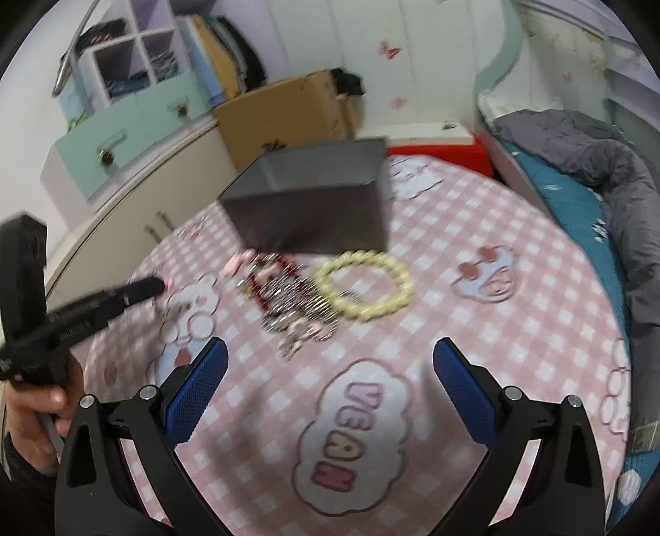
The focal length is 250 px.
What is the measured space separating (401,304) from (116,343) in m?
0.303

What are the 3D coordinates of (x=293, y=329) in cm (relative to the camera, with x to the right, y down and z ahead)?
(-2.5, 4.2, 17.6)

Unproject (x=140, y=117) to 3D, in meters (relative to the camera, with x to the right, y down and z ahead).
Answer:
(-0.678, -0.546, 0.608)

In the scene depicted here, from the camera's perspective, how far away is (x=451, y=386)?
0.088 m

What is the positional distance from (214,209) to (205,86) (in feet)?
3.176

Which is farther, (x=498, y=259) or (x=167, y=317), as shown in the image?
(x=167, y=317)

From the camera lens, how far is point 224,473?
4.28 inches

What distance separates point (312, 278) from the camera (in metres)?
0.205

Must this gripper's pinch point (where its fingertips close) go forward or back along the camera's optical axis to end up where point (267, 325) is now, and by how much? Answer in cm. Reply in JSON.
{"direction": "forward", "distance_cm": 5.5}

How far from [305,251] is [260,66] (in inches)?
57.37

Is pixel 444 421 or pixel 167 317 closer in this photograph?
pixel 444 421

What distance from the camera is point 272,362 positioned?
161 mm

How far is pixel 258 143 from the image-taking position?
918 millimetres

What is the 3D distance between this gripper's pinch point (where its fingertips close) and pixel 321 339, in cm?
3.7

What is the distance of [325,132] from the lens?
855 millimetres

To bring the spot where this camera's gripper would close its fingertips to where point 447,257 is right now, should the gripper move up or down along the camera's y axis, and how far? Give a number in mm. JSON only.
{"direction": "up", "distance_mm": 45}

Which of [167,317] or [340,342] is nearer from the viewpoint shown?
[340,342]

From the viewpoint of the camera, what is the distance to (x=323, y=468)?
0.107 meters

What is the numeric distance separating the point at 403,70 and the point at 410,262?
58.50 inches

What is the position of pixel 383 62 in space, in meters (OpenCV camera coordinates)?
(0.308, -1.175, 1.079)

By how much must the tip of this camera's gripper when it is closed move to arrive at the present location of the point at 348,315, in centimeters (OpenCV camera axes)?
(1.2, -0.6, 3.7)

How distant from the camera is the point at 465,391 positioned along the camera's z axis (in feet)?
0.247

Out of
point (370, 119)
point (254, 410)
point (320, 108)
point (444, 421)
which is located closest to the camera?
point (444, 421)

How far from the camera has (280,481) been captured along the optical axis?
4.08 inches

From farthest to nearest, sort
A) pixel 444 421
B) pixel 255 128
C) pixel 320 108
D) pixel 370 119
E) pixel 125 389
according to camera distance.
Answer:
pixel 370 119 > pixel 255 128 > pixel 320 108 > pixel 125 389 > pixel 444 421

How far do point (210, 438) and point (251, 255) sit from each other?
0.563 ft

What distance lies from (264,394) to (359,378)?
0.202 feet
